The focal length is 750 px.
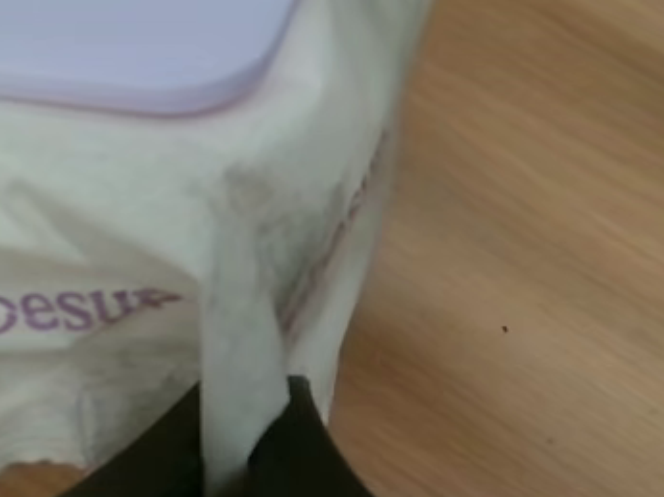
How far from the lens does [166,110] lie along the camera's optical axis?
0.308 feet

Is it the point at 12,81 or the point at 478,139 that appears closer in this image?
the point at 12,81

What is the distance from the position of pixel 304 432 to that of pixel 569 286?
138mm

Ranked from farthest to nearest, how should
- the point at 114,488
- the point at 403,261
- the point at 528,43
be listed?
the point at 528,43, the point at 403,261, the point at 114,488

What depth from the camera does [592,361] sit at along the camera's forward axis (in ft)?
0.667

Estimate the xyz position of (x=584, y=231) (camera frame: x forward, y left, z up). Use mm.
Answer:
(224, -76, 5)

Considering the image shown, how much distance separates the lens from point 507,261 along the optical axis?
0.696ft

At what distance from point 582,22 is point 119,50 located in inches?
8.74

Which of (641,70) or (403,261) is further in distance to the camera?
(641,70)

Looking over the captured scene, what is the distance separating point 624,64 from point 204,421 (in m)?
0.228

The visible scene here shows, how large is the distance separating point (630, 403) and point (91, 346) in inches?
5.88

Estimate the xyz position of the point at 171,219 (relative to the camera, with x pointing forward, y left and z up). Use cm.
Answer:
(9.1, 2.0, 0.4)

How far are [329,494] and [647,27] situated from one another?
25.8 centimetres

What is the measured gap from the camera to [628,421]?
197 mm

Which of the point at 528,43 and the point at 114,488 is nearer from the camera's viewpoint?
the point at 114,488

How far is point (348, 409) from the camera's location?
18.1 cm

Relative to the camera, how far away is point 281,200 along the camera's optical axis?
0.103 metres

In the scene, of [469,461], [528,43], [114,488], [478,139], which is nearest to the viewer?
[114,488]

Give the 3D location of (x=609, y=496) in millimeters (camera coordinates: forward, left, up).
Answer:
(186, -68, -61)

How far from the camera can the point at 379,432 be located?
180mm

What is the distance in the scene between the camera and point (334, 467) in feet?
0.284

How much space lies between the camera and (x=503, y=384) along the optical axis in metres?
0.194
